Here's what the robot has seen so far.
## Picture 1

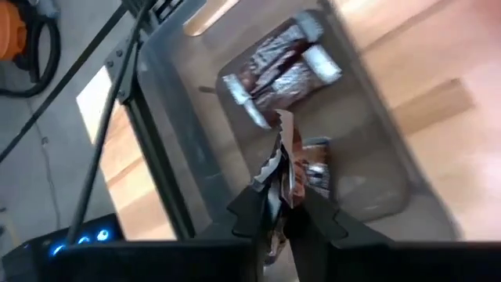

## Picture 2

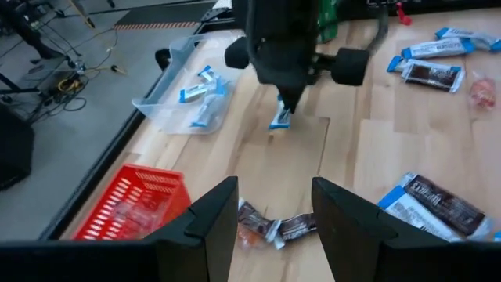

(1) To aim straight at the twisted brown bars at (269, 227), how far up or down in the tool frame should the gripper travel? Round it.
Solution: Approximately 0.13 m down.
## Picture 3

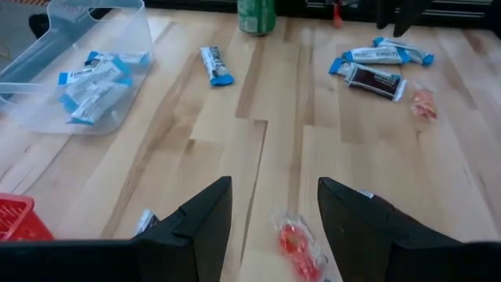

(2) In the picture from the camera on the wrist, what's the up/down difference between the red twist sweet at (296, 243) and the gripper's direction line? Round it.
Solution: Shift 0.10 m down to line up.
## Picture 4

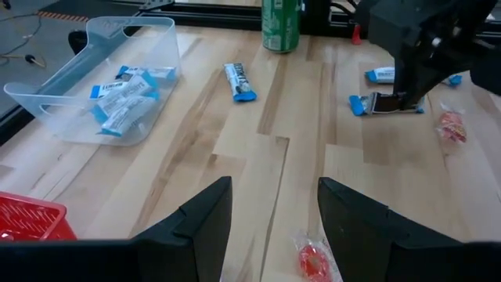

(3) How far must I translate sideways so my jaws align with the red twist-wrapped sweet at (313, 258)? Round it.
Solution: It comes to 0.04 m right.
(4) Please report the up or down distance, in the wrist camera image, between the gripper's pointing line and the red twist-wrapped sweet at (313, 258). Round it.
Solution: You need 0.11 m down.
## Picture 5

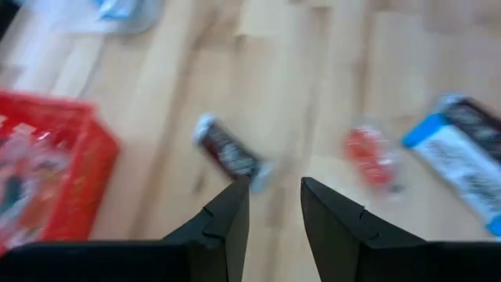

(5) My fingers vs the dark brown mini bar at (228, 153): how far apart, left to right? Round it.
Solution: Best guess: 0.03 m left.
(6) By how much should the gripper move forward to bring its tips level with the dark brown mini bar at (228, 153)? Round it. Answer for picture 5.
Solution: Something like 0.09 m.
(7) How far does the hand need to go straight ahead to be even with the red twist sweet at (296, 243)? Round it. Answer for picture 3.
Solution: It's 0.08 m.
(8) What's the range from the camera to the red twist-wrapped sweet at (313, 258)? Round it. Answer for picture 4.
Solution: Around 0.22 m.
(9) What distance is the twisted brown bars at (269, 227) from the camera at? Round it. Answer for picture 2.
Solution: 0.29 m from the camera.
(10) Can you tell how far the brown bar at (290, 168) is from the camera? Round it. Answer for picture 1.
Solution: The depth is 0.09 m.
